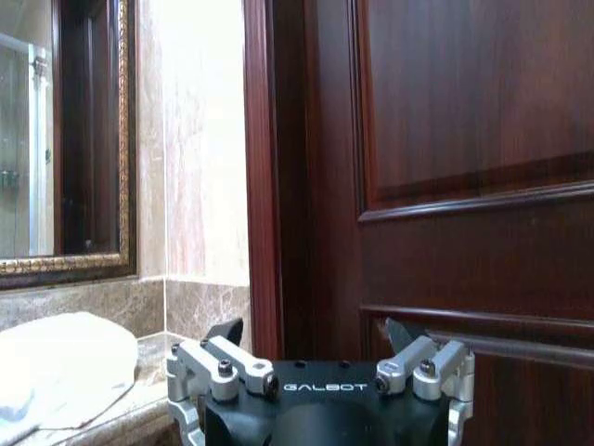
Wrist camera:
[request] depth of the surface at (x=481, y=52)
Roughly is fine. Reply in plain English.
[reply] The z-distance from the camera to the surface at (x=481, y=52) is 0.48 m.
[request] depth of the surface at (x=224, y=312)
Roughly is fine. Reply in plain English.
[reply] The z-distance from the camera to the surface at (x=224, y=312) is 0.68 m.
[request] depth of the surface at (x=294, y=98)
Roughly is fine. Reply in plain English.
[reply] The z-distance from the camera to the surface at (x=294, y=98) is 0.67 m.
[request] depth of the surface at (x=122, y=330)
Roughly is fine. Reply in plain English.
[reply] The z-distance from the camera to the surface at (x=122, y=330) is 0.61 m.
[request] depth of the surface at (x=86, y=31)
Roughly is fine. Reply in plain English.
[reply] The z-distance from the camera to the surface at (x=86, y=31) is 1.60 m.
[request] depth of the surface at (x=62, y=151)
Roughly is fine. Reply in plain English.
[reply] The z-distance from the camera to the surface at (x=62, y=151) is 1.53 m.
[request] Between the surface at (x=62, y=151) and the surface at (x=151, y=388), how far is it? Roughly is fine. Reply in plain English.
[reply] The distance from the surface at (x=151, y=388) to the surface at (x=62, y=151) is 1.48 m.
